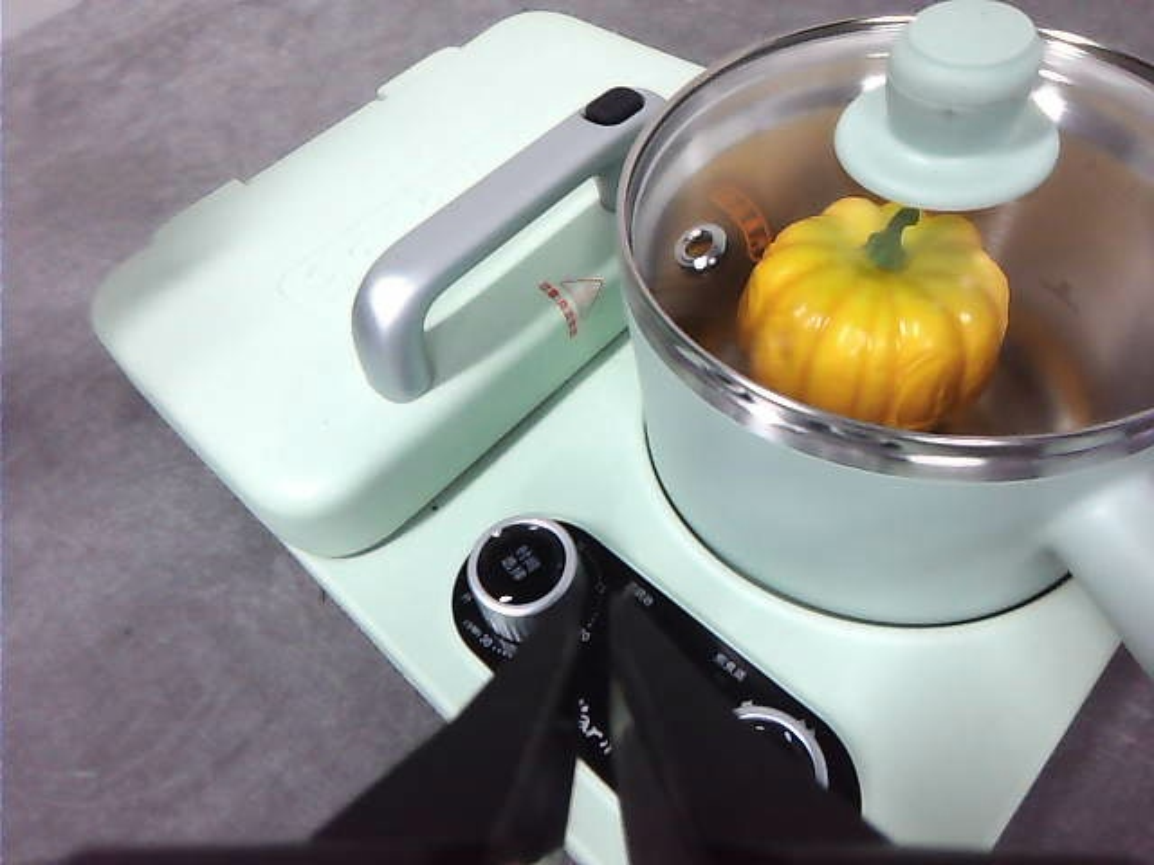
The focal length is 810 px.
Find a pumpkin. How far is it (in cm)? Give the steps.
Location: (875, 316)
Edge pixels: (747, 284), (1002, 338)
Size in pixels = √((1002 − 747)² + (338 − 284)²) = 261 px
Real size ≈ 7.7 cm
Distance from the camera = focal length × real size ÷ size in pixels = 810 × 7.7 ÷ 261 = 23.9 cm
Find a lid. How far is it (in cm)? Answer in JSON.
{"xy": [970, 58], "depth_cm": 17.0}
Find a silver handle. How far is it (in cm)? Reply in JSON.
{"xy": [473, 244], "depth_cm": 24.9}
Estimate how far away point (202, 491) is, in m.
0.366
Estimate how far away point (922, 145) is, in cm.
18.5
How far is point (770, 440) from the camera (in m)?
0.186
